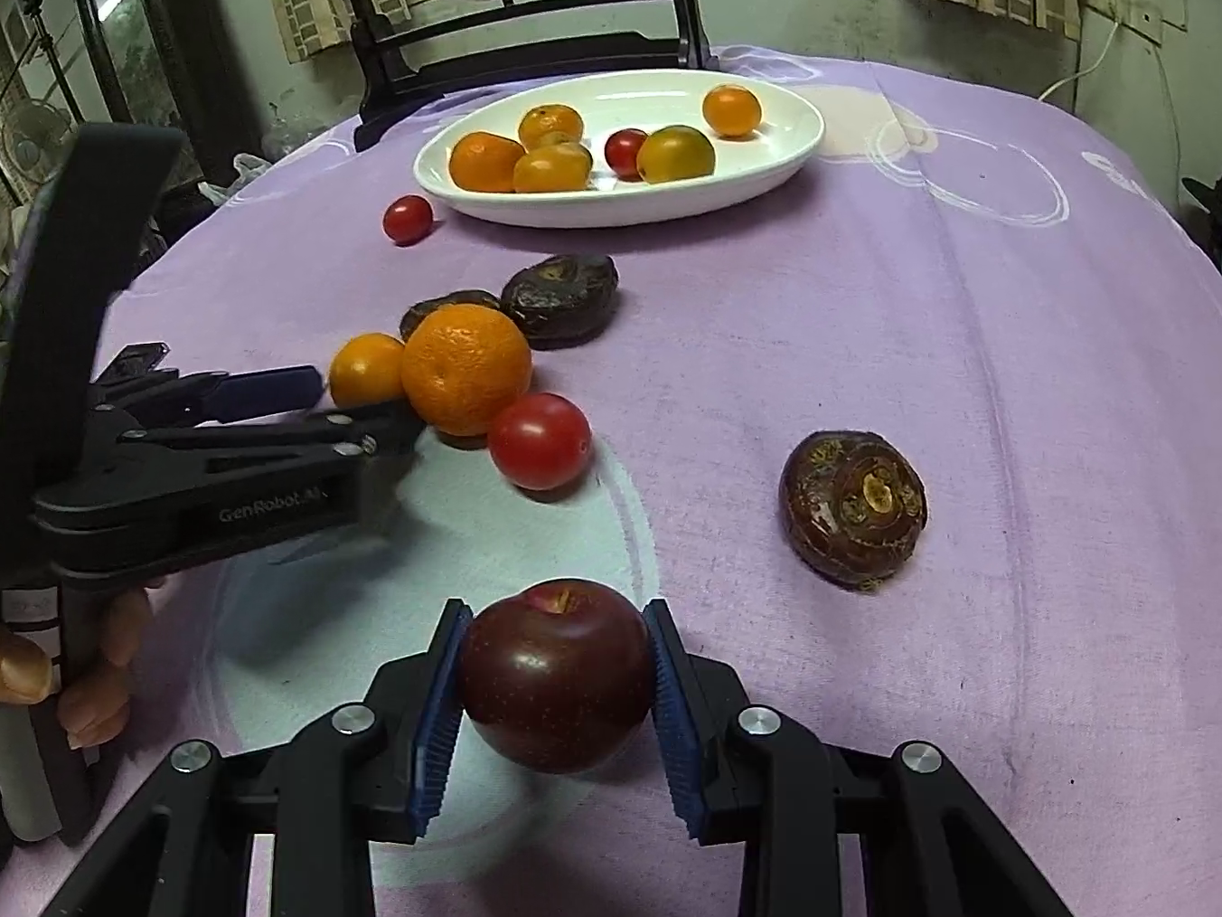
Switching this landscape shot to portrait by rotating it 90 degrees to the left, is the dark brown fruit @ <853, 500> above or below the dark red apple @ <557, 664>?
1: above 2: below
1: above
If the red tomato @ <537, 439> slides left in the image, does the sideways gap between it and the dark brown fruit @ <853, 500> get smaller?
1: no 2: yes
1: no
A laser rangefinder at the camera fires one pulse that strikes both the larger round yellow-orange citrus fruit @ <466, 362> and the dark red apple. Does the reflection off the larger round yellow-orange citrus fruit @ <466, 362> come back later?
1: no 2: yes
2: yes
